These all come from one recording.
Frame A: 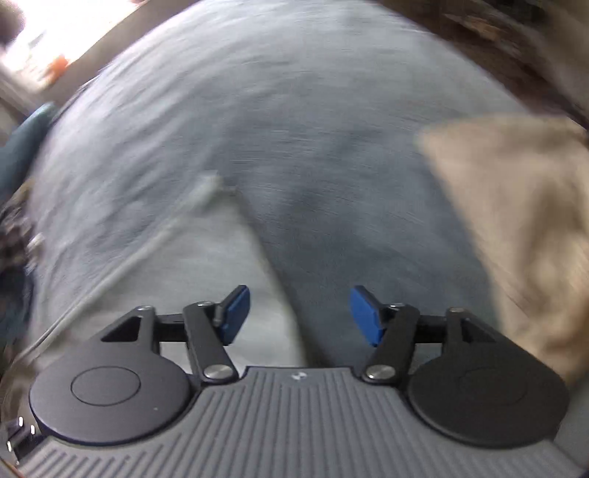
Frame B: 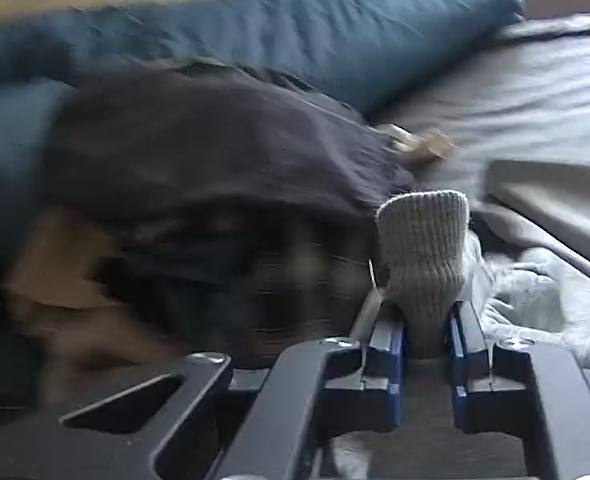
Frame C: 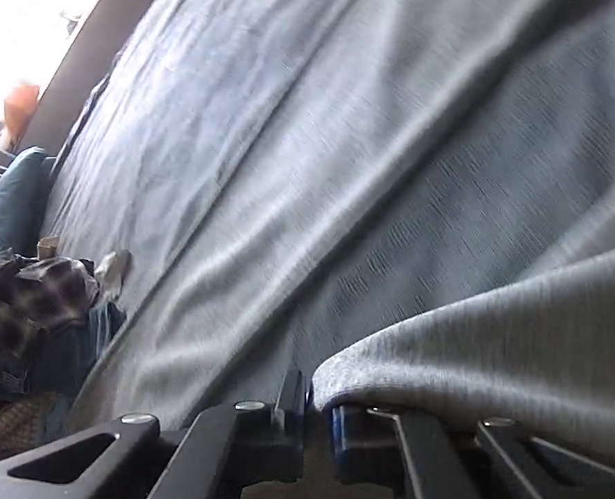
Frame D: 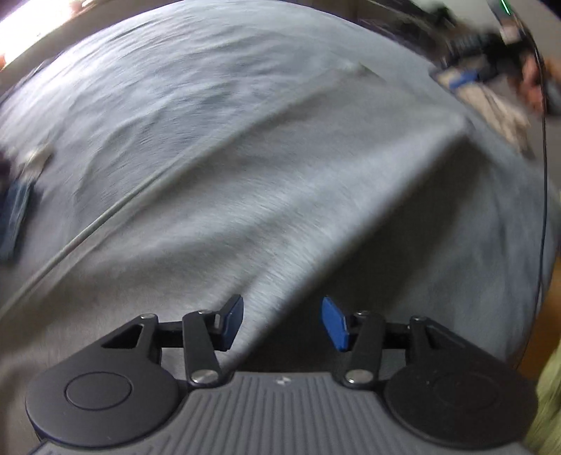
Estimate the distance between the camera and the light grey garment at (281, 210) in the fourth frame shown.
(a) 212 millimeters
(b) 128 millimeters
(a)
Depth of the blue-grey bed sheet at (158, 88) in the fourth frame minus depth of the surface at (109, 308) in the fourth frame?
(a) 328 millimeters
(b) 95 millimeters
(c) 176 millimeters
(c)
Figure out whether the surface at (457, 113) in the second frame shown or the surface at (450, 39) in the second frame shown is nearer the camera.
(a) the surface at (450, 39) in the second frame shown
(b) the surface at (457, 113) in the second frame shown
(b)
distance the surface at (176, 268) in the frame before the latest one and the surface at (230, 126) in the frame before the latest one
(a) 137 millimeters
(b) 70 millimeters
(a)
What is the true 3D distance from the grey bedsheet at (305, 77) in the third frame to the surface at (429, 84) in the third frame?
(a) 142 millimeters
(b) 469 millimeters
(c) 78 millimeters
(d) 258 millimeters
(a)
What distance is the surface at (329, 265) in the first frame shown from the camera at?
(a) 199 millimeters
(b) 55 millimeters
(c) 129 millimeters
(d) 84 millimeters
(a)
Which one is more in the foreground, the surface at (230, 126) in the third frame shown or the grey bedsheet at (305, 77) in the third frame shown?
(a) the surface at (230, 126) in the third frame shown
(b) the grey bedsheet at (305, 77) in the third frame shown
(b)
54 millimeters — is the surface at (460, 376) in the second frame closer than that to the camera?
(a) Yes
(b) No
(b)
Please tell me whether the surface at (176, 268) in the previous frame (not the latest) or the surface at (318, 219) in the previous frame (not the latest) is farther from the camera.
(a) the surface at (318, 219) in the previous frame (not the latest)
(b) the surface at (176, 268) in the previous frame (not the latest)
(b)
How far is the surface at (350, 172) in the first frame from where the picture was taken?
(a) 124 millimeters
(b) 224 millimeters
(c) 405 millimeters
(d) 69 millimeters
(b)
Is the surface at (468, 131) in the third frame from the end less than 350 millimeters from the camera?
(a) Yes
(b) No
(b)
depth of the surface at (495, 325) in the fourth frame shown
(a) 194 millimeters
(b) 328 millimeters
(a)
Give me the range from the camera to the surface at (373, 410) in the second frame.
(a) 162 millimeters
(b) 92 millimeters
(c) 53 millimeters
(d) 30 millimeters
(b)
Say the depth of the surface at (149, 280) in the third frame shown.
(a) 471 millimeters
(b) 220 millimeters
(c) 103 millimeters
(a)
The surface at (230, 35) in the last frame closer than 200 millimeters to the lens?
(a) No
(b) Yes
(a)
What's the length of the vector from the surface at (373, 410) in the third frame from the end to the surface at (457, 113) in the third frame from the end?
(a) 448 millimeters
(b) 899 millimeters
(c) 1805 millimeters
(b)
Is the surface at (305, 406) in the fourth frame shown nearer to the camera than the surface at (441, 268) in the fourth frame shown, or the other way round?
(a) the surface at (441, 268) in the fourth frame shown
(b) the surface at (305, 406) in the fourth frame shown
(b)
